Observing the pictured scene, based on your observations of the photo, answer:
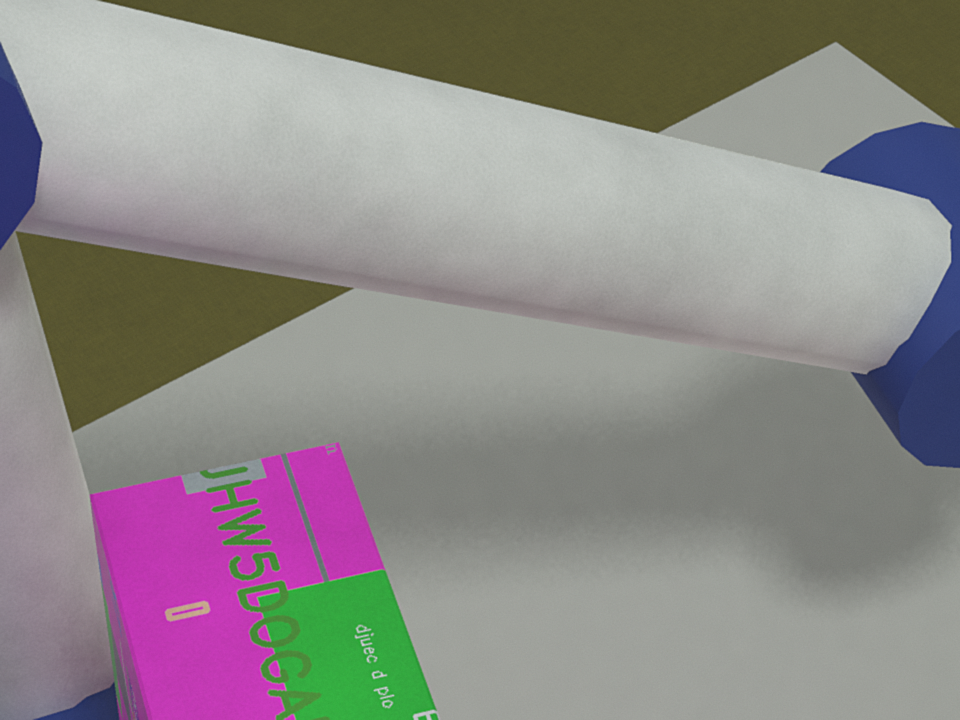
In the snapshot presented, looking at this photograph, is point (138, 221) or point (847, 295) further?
point (847, 295)

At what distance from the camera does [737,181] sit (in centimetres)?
66.6

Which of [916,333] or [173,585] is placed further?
[916,333]

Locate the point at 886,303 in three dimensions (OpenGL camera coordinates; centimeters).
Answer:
(11.9, 1.6, -69.9)

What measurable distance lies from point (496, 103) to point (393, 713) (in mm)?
184

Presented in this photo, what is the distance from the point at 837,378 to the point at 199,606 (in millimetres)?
519

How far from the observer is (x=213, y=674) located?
0.515 meters

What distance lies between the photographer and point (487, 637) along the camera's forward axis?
0.900 meters

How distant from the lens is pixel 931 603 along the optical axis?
36.10 inches

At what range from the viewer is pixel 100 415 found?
2069mm

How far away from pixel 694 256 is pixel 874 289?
0.070 metres

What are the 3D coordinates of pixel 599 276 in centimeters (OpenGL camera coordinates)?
(3.2, 2.2, -63.7)

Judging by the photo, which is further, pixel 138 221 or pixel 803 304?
pixel 803 304

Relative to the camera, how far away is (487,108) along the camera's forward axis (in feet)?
2.030

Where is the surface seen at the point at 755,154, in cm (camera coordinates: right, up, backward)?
(12.6, 9.4, -109.9)

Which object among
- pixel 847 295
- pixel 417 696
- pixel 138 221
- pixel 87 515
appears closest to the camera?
pixel 417 696

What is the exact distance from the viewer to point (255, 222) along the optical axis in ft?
1.884

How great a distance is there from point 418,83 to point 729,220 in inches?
4.02

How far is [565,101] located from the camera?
7.821ft

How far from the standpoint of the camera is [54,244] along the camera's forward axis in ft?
7.278

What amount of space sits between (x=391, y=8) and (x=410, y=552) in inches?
63.63

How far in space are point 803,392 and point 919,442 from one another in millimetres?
263

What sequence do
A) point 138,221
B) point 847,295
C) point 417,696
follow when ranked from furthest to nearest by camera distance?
point 847,295 → point 138,221 → point 417,696
